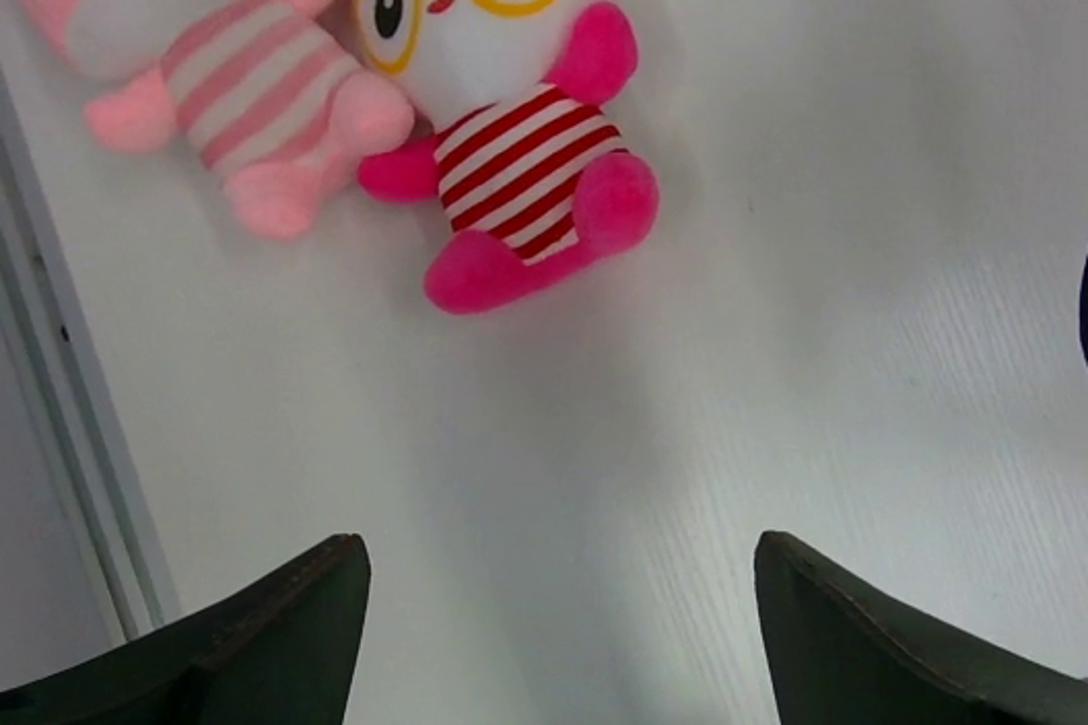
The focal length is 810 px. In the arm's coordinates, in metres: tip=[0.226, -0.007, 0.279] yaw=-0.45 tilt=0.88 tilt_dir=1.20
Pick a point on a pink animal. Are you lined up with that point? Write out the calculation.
Pink animal: at (244, 89)
Going straight down, the gripper lands at: (611, 490)
Gap right in the image ≈ -0.153 m
Gap up in the image ≈ 0.175 m
Image right, in the arm's axes = (cos(yaw), sin(yaw)) = (cos(-0.45), sin(-0.45)) = (0.900, -0.435)
Image up, in the arm's axes = (-sin(yaw), cos(yaw)) = (0.435, 0.900)
Move = gap right × image right + gap up × image up = -0.153 × (0.900, -0.435) + 0.175 × (0.435, 0.900) = (-0.062, 0.224) m
New position = tip + move = (0.226, -0.007) + (-0.062, 0.224) = (0.164, 0.217) m
Distance to move = √((-0.062)² + 0.224²) = 0.232 m
Lined up (within 0.02 m)? 0.232 ≥ 0.02, so no
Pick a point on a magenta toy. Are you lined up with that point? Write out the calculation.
Magenta toy: at (512, 151)
Going straight down, the gripper lands at: (611, 490)
Gap right in the image ≈ -0.040 m
Gap up in the image ≈ 0.149 m
Image right, in the arm's axes = (cos(yaw), sin(yaw)) = (cos(-0.45), sin(-0.45)) = (0.900, -0.435)
Image up, in the arm's axes = (-sin(yaw), cos(yaw)) = (0.435, 0.900)
Move = gap right × image right + gap up × image up = -0.040 × (0.900, -0.435) + 0.149 × (0.435, 0.900) = (0.029, 0.151) m
New position = tip + move = (0.226, -0.007) + (0.029, 0.151) = (0.255, 0.144) m
Distance to move = √(0.029² + 0.151²) = 0.154 m
Lined up (within 0.02 m)? 0.154 ≥ 0.02, so no
